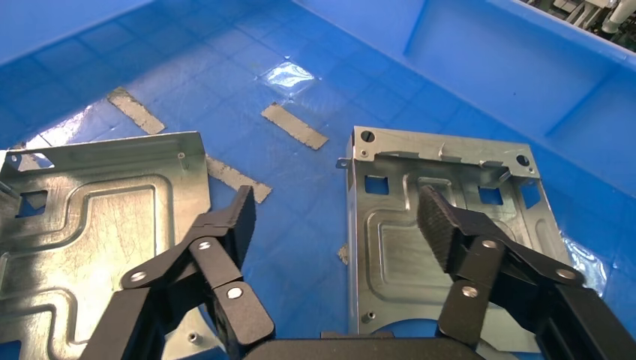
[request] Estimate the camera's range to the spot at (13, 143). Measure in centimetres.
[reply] about 24.4 centimetres
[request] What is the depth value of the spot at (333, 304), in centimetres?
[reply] about 22.0 centimetres
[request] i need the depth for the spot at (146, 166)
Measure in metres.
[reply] about 0.247 metres
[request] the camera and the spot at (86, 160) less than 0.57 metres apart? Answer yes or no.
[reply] yes
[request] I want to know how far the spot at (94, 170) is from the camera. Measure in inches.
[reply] about 9.4 inches
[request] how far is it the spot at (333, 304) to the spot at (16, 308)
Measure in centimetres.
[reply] about 18.5 centimetres
